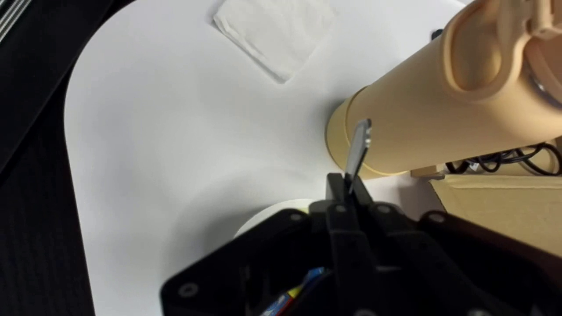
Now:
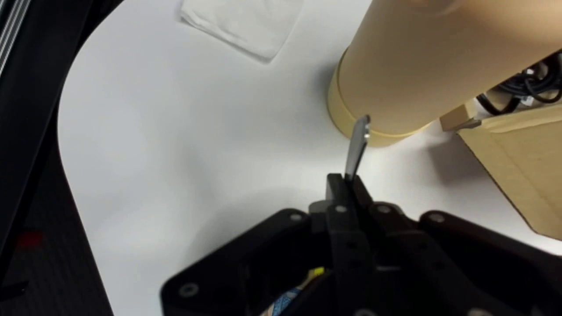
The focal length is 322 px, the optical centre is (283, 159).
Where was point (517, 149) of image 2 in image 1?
[467, 203]
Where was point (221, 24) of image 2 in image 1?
[248, 38]
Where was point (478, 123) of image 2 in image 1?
[442, 176]
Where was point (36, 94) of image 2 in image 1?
[49, 54]
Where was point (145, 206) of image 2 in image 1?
[144, 190]
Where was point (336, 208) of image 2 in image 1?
on the gripper
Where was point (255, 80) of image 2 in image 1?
[268, 96]
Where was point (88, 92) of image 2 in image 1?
[105, 67]
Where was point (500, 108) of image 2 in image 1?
[456, 167]
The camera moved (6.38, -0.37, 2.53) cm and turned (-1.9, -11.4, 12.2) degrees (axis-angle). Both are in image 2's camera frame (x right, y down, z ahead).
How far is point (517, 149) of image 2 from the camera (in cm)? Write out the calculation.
Match in image 1: (467, 203)
Lens distortion: small
With the camera's turn undone = (467, 203) rotated by (1.9, 11.4, -12.2) degrees = (569, 145)
Parallax in x = 569 - 517 = 52 px
Pixels from centre = 569 - 283 = 286 px
Depth = (focal length · move right - pixels from centre · move ahead) / parallax = (322 · 6.38 - 286 · 2.53) / 52 = (2054.36 - 723.58) / 52 = 1330.78 / 52 = 25.6 cm
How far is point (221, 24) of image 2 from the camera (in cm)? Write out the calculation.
Match in image 1: (248, 38)
Lens distortion: small
With the camera's turn undone = (248, 38) rotated by (1.9, 11.4, -12.2) degrees = (286, 30)
Parallax in x = 286 - 221 = 65 px
Pixels from centre = 286 - 283 = 3 px
Depth = (focal length · move right - pixels from centre · move ahead) / parallax = (322 · 6.38 - 3 · 2.53) / 65 = (2054.36 - 7.59) / 65 = 2046.77 / 65 = 31.5 cm
